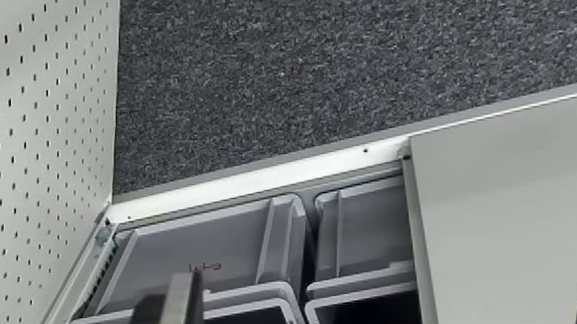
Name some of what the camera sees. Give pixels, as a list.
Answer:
- red marking (204,267)

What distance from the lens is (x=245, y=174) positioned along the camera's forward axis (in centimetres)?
133.7

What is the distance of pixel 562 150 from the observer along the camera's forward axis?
1.07 meters

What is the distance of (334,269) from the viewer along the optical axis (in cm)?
108.6

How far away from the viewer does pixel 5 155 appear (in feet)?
2.63

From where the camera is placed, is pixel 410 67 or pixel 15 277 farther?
pixel 410 67

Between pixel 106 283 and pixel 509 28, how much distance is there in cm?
83.6

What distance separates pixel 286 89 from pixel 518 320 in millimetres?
647

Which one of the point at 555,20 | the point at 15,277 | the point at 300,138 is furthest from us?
the point at 300,138

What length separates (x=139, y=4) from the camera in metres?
1.24

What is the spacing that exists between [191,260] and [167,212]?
0.20 metres

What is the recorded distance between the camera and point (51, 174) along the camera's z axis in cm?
99.2

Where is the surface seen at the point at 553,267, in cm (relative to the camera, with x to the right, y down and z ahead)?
(32.1, 12.9, 85.0)

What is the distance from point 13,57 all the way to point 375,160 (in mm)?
704

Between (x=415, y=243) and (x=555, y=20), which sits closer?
(x=415, y=243)

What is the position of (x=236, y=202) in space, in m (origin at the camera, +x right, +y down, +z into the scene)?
(-0.104, 0.081, 1.343)

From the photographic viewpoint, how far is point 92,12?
1.04 metres

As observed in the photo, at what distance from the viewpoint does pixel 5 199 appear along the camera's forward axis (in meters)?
0.82
